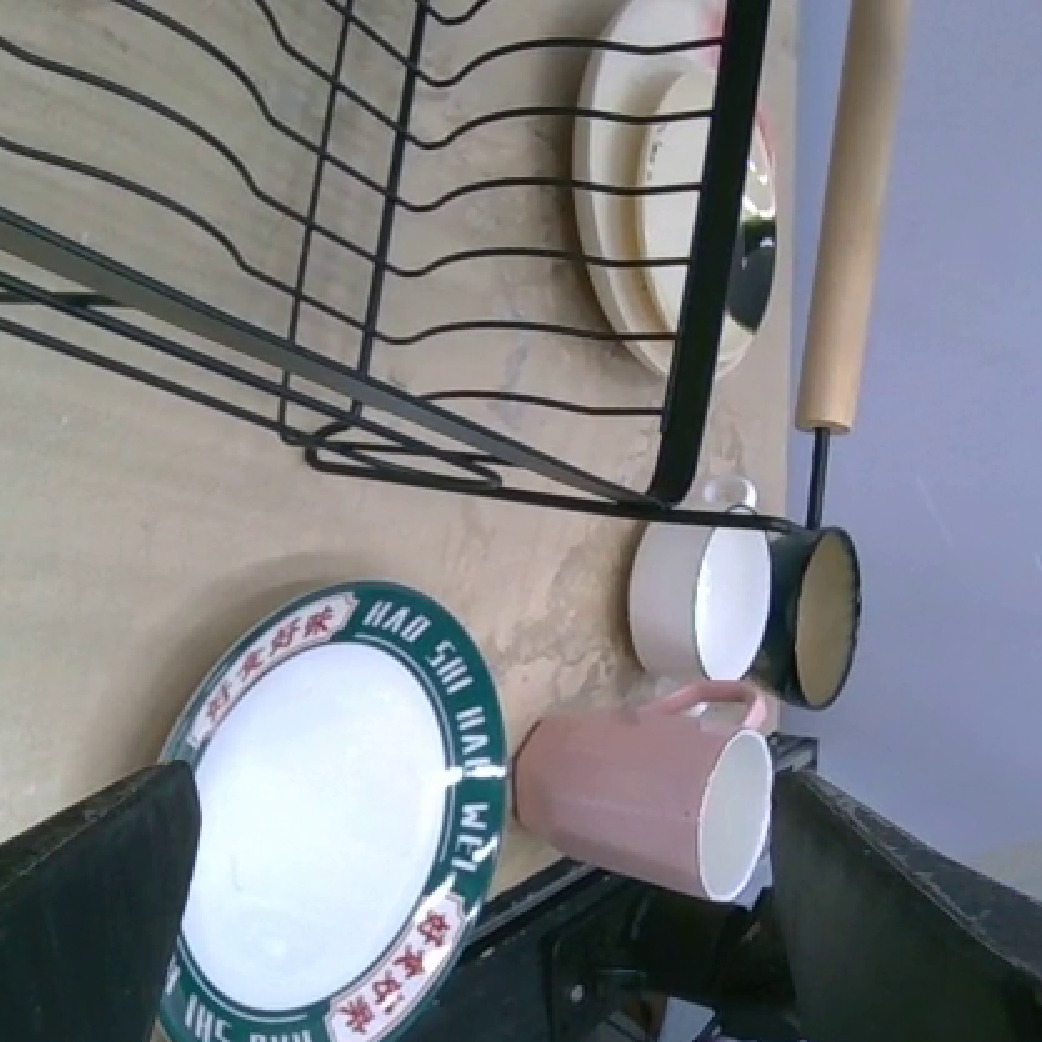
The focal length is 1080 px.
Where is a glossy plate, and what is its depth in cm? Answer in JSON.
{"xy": [338, 735], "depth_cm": 43.5}
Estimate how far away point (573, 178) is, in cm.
51.9
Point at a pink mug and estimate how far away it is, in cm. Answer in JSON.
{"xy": [640, 780], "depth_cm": 50.1}
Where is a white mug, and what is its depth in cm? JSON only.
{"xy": [700, 573], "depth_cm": 58.8}
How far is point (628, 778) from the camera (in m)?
0.506
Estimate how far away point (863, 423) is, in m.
0.834
